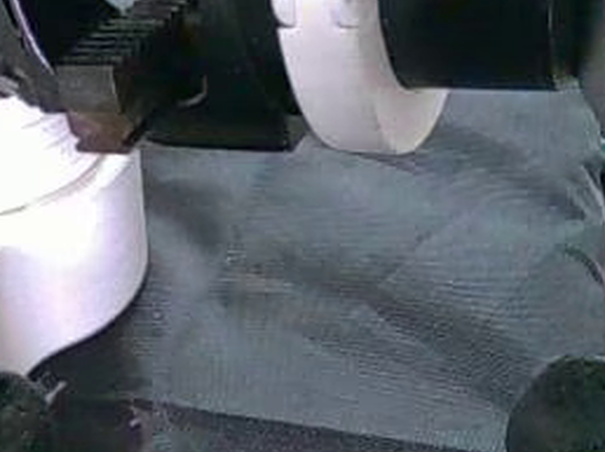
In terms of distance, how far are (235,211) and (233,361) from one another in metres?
0.04

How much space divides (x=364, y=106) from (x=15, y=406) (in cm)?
4.7

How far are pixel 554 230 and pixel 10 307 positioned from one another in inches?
4.39

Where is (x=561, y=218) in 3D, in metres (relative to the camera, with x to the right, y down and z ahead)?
(0.054, -0.001, 0.209)

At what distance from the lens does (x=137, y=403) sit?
16.8cm

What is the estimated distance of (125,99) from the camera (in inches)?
3.91

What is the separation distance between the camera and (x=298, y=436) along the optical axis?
16.1 cm

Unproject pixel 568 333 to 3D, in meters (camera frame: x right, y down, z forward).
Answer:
(0.049, 0.021, 0.183)

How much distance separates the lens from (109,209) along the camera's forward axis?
0.17m

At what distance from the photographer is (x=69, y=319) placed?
173 mm

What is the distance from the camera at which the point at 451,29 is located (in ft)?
0.31

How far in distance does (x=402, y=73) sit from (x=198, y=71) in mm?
21

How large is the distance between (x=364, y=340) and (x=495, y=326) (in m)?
0.03

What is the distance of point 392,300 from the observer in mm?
188

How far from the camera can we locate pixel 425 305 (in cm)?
18.7

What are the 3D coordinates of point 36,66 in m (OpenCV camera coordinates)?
(-0.028, -0.017, 0.103)

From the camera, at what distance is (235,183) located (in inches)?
8.60
